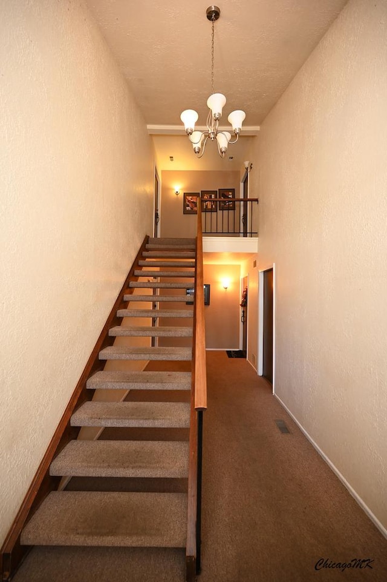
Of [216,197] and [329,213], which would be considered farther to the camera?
[216,197]

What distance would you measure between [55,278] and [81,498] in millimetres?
1412

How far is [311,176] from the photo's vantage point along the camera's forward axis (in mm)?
2590

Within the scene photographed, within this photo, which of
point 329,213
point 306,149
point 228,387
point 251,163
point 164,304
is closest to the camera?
point 329,213

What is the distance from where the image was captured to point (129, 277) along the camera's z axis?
3.52 m

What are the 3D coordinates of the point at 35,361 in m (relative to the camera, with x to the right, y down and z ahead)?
(-0.95, 0.43, 1.54)

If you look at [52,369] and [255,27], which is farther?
[255,27]

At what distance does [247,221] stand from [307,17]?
390cm

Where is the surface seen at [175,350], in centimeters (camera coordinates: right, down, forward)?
(-18, 59, 256)

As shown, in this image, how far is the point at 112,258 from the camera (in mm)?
2861

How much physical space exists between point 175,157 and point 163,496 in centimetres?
635

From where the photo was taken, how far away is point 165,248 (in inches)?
176

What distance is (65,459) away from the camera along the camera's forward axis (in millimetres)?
1712

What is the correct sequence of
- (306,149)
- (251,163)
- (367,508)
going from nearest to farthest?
(367,508), (306,149), (251,163)

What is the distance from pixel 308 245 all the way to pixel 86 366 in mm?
2436

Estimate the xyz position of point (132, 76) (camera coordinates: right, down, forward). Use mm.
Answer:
(-746, -2603, 3123)

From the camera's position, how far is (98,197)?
96.2 inches

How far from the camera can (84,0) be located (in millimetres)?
2129

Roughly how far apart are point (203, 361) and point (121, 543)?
1.07 meters

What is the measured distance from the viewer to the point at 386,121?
1.65 meters

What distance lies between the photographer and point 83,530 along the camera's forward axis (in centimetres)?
143

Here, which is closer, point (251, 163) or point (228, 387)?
point (228, 387)

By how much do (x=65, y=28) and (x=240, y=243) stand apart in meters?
3.59
